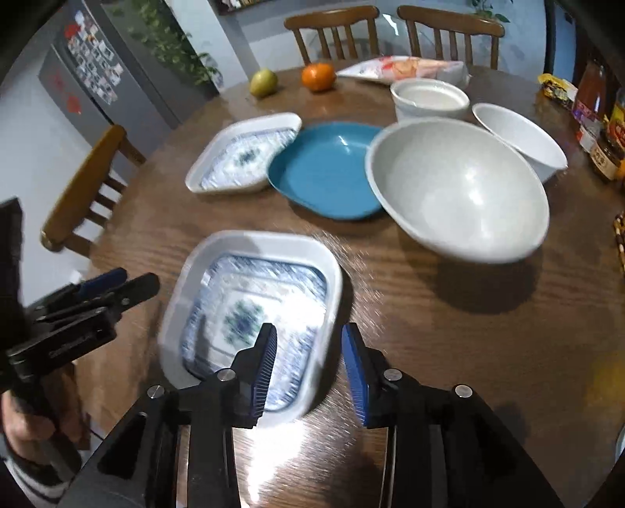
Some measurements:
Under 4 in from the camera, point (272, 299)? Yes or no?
no
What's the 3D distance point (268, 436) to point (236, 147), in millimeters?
363
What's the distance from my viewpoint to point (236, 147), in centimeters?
32.1
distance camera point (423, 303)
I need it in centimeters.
16.0
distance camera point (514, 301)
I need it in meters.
0.136
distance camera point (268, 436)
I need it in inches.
5.7
